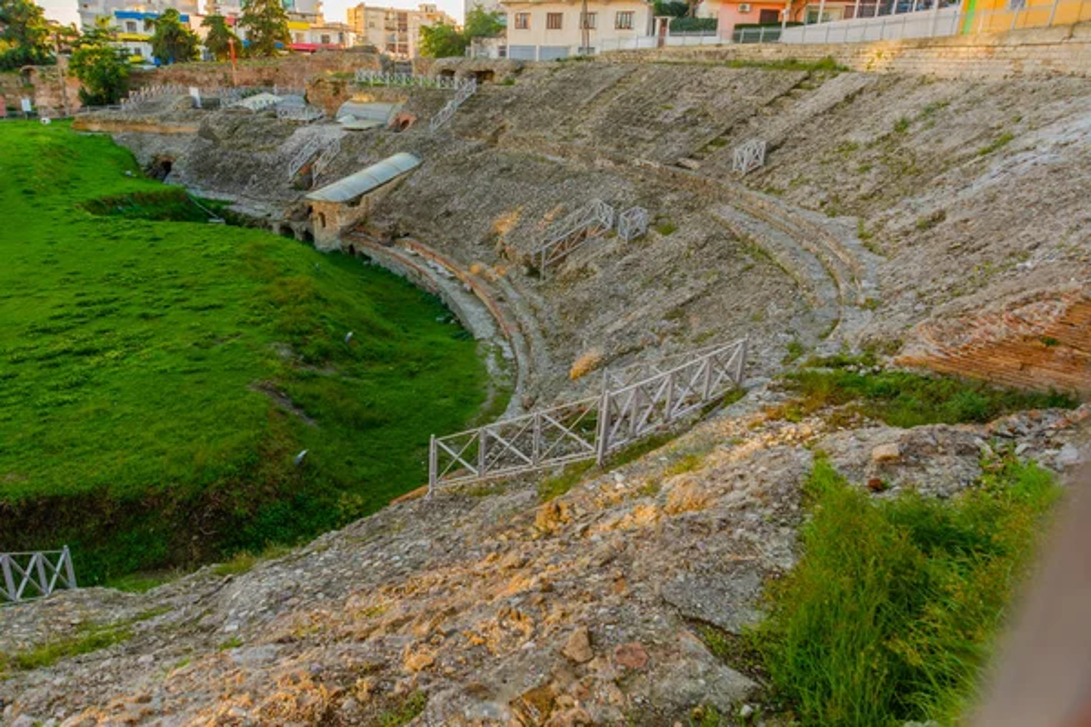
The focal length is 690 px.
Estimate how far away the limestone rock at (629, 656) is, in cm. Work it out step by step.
Endpoints: (614, 656), (648, 656)
Actual size ≈ 23.3 cm
Size in the image = 648 - 614 = 34 px
Distance from the camera = focal length * actual size / size in the image = 690 * 23.3 / 34 = 472.9 cm
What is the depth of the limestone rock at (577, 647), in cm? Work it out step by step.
Endpoints: (579, 627), (579, 663)
Actual size ≈ 26.0 cm
Size in the image = 663 - 627 = 36 px
Distance from the camera = focal length * actual size / size in the image = 690 * 26.0 / 36 = 498.3 cm
